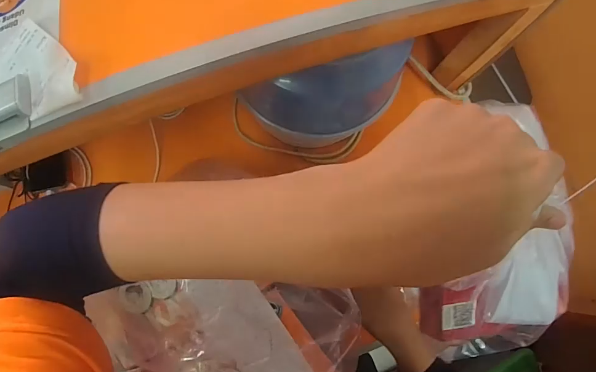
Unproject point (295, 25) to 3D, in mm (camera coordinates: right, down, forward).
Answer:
(-1, -106, 235)

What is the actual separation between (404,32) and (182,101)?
0.189 metres

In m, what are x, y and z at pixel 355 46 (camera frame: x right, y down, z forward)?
(0.048, -0.110, 0.286)

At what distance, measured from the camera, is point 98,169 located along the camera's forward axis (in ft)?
1.849

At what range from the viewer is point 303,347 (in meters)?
0.311

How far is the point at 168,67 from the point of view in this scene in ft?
0.751

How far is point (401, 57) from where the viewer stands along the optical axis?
35.4cm

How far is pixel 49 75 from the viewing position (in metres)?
0.216

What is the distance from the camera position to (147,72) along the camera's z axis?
22.7 centimetres

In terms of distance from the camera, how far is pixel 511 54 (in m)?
1.048

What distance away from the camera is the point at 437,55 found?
0.633 meters

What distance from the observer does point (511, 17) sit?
363 millimetres

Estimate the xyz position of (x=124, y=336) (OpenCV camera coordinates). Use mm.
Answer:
(-155, 145, 303)
